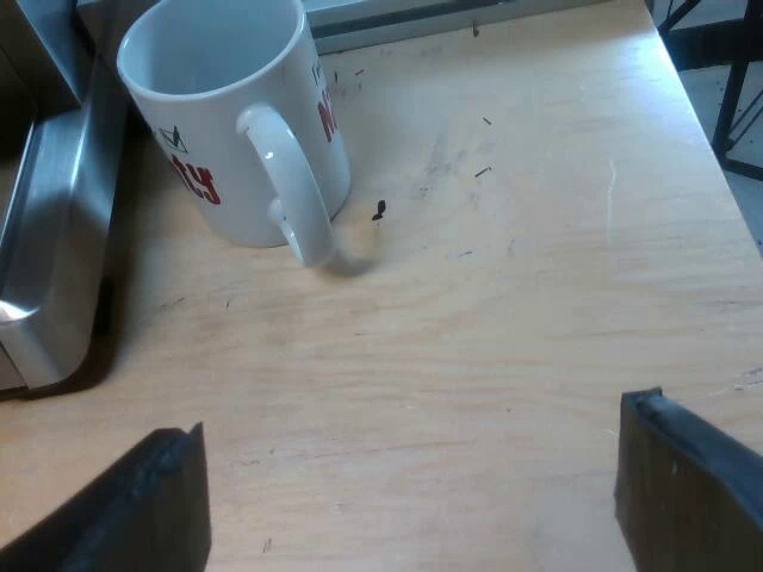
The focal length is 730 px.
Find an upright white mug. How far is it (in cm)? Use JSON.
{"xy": [221, 119], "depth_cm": 29.1}
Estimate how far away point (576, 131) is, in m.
0.372
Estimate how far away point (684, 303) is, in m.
0.305
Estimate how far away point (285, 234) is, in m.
0.337
